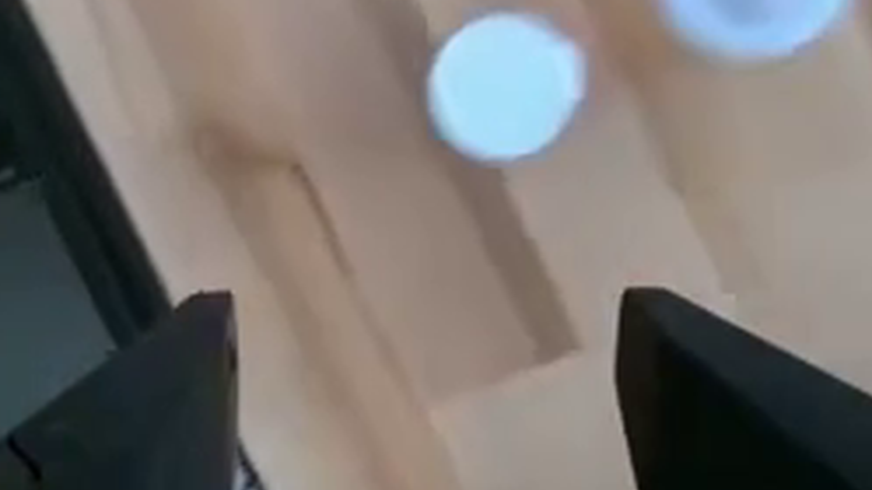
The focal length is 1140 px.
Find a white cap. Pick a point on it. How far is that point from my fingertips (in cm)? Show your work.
Where the fingertips would meet: at (451, 332), depth ~ 10.9 cm
White cap: at (506, 85), depth ~ 20.7 cm
Forward = object depth - fingertip depth = 20.7 - 10.9 = 9.8 cm
Right of the fingertips ~ 2.0 cm
Down from the fingertips ~ -2.8 cm
Total distance = sqrt(forward**2 + right**2 + down**2) = sqrt(9.8**2 + 2.0**2 + (-2.8)**2) = 10.4 cm
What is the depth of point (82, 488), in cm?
6.7
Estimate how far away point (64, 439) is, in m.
0.074
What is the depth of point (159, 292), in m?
0.301
